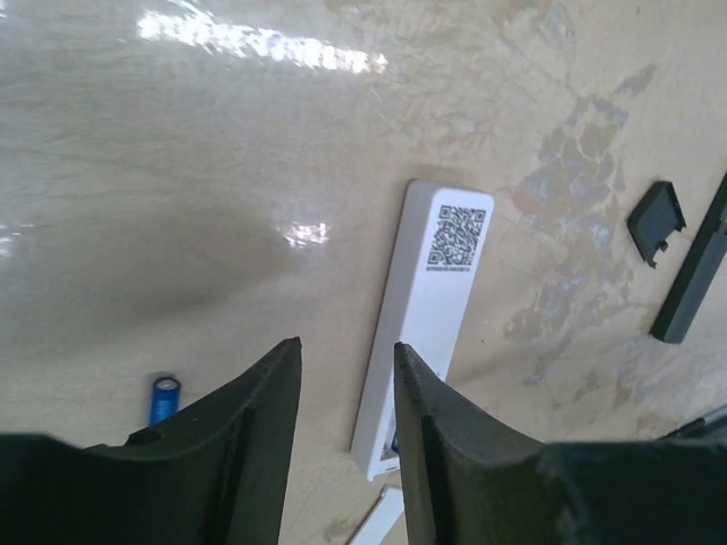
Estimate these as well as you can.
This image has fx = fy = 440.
Point 119,436 nearer to the lens than point 147,168? Yes or no? no
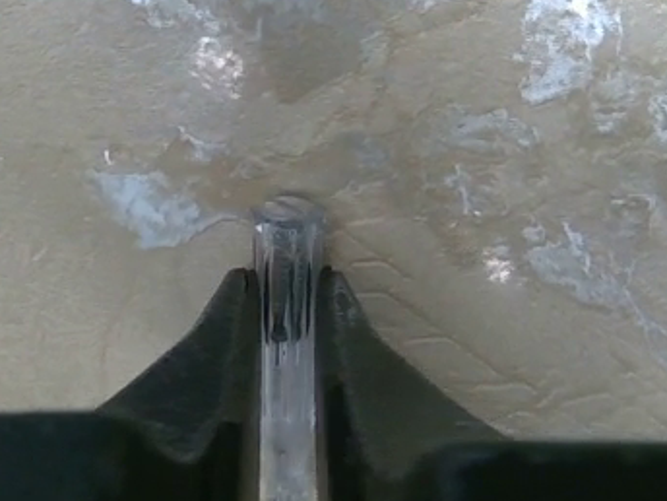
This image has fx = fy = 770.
Point 603,437 nearer to the lens than point 332,70? Yes or no? no
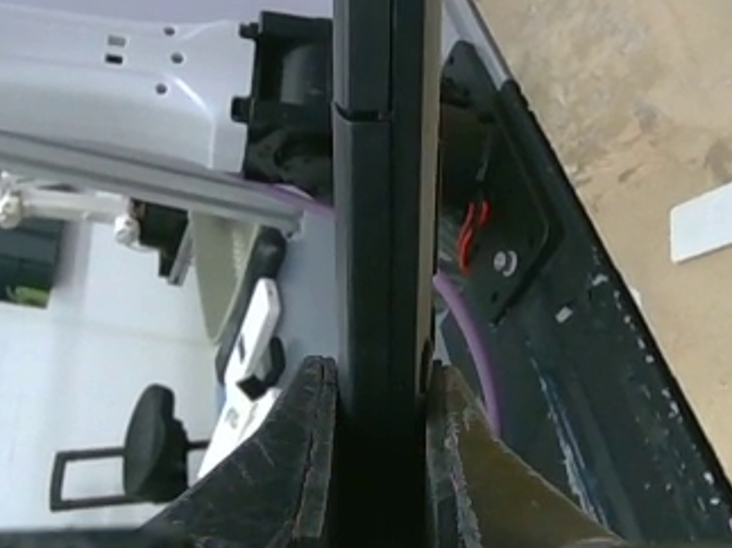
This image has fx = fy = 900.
Point 116,69 nearer to the lens than point 50,397? Yes or no? yes
